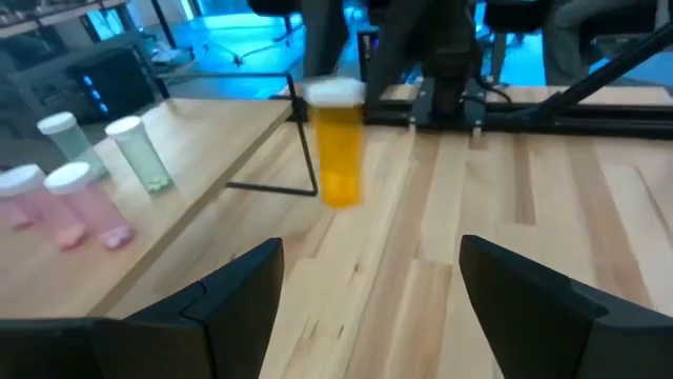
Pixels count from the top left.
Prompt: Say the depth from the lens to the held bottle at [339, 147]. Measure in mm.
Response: about 163 millimeters

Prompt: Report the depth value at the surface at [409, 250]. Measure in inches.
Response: about 15.7 inches

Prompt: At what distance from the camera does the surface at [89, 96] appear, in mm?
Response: about 2831 millimeters

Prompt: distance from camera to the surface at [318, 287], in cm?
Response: about 37.3 centimeters

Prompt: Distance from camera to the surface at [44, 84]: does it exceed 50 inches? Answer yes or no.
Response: yes

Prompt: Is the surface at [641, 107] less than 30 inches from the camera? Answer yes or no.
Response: yes

